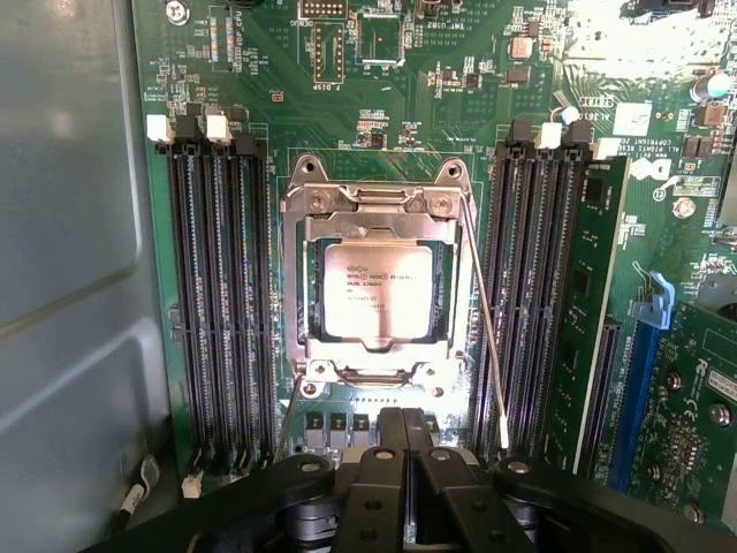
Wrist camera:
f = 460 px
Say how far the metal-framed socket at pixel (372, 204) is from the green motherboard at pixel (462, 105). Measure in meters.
Around 0.050 m.
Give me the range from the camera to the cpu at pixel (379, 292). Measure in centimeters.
The depth is 18.1 cm.
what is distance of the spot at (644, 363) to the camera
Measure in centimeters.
I'd say 18.8 cm.
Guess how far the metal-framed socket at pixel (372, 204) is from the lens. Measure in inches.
6.8 in, roughly.
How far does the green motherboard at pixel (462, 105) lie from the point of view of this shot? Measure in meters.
Roughly 0.169 m.
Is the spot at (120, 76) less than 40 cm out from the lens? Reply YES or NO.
YES.
